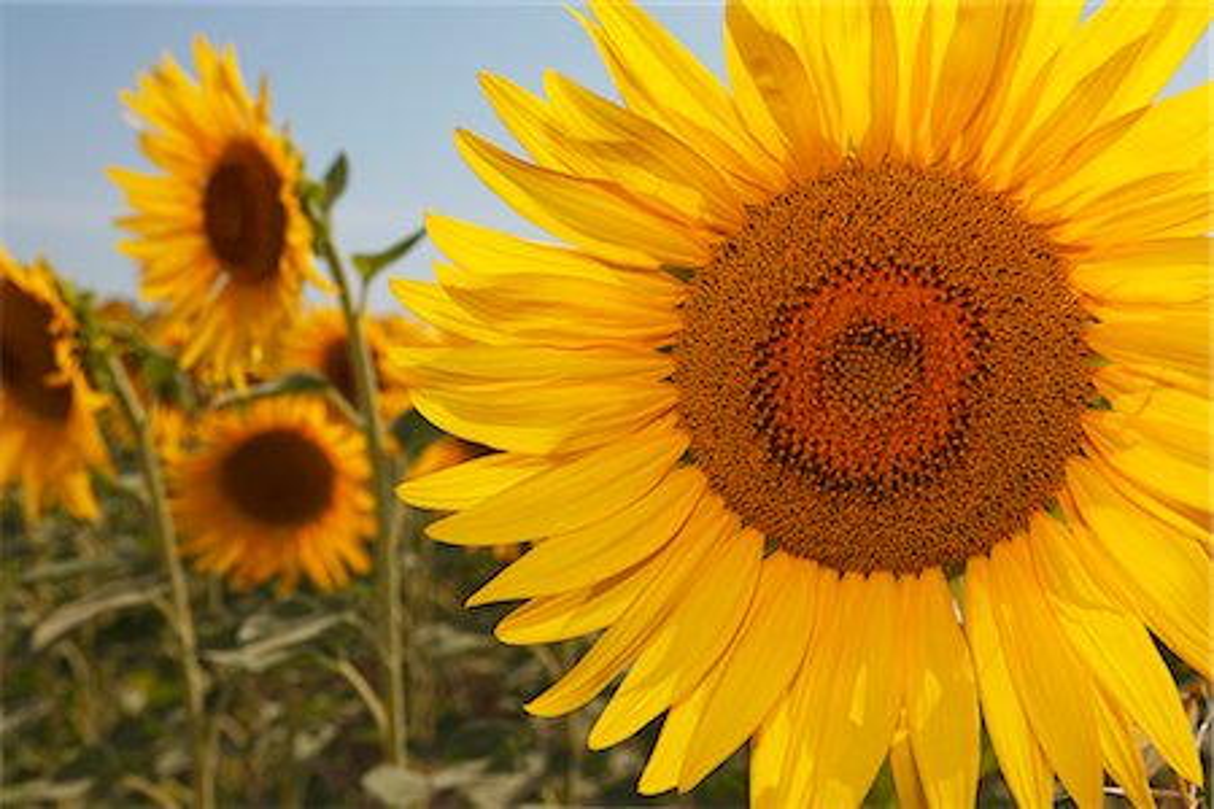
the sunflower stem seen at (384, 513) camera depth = 1.13 m
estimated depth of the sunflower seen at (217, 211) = 1.28 m
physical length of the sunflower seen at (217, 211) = 0.22 m
